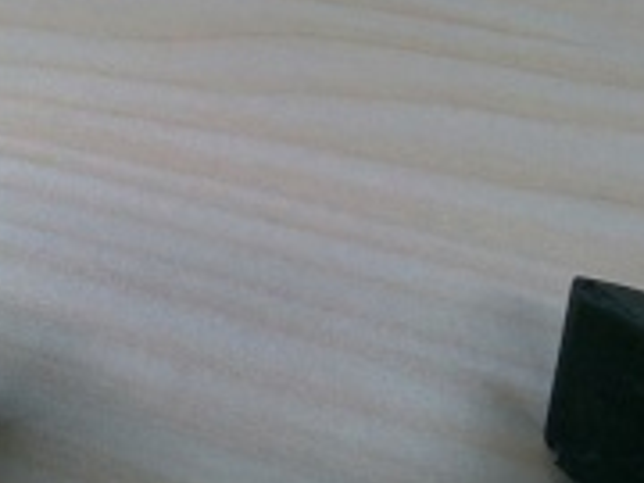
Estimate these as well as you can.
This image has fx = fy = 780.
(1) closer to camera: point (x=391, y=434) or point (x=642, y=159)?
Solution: Point (x=391, y=434)
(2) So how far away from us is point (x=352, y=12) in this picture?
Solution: 14.6 cm
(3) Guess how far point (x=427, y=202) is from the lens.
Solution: 12.6 cm
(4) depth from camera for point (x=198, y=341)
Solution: 10.8 cm
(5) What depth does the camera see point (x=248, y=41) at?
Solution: 13.9 cm
